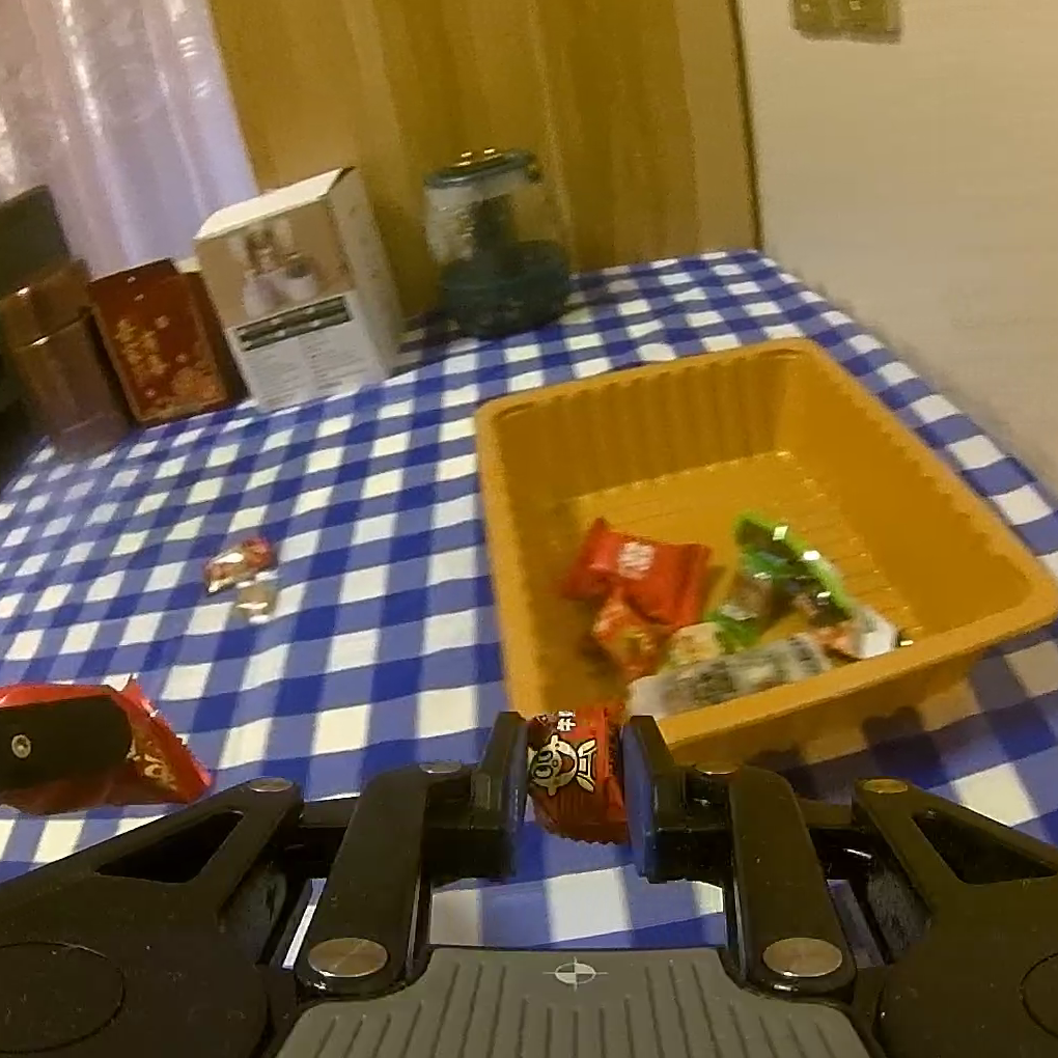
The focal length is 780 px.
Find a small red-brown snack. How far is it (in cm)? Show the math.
Pixel: (665, 576)
Edge pixels: (579, 552), (703, 593)
Apparent span = sqrt((703 - 579)^2 + (593 - 552)^2) = 131 px
Physical span: about 6.5 cm
Distance = focal length * physical span / apparent span = 780 * 6.5 / 131 = 38.7 cm
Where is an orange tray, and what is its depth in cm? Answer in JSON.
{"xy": [665, 450], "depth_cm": 47.4}
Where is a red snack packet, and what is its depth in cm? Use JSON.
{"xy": [578, 797], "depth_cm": 12.6}
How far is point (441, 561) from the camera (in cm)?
45.5
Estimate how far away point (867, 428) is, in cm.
38.5
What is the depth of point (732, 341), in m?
0.62
